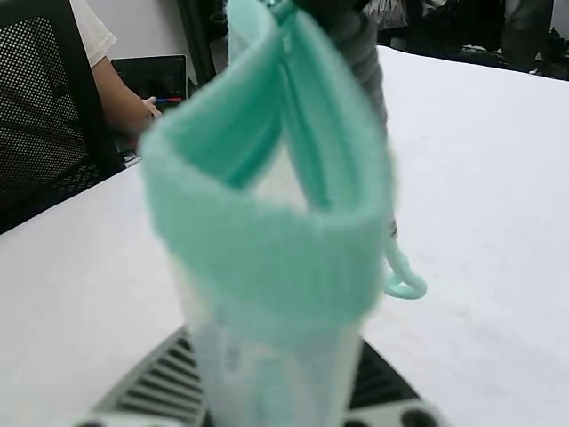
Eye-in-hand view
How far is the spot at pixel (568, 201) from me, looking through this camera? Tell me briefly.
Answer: The distance from the camera to the spot at pixel (568, 201) is 34.6 centimetres.
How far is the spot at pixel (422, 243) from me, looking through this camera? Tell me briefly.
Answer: The distance from the camera to the spot at pixel (422, 243) is 32.5 centimetres.
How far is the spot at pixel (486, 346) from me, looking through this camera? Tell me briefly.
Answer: The distance from the camera to the spot at pixel (486, 346) is 25.2 centimetres.
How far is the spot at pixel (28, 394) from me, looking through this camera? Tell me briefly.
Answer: The distance from the camera to the spot at pixel (28, 394) is 26.0 centimetres.
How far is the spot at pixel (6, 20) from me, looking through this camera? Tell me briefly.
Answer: The distance from the camera to the spot at pixel (6, 20) is 45.6 centimetres.
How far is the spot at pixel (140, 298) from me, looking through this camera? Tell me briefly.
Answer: The distance from the camera to the spot at pixel (140, 298) is 30.4 centimetres.
